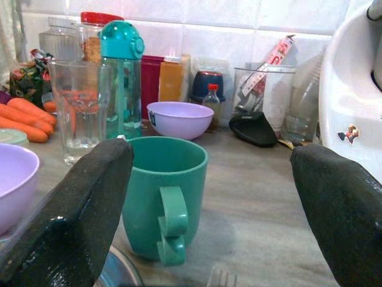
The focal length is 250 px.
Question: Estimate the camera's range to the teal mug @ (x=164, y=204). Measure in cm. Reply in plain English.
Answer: Around 16.7 centimetres.

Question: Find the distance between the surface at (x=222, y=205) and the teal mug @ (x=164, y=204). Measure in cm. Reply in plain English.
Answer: Best guess: 16.6 centimetres.

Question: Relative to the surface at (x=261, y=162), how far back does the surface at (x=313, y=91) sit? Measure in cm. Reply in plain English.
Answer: I'd say 8.6 centimetres.

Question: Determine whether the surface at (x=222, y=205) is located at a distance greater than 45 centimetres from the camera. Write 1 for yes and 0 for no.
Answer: 0

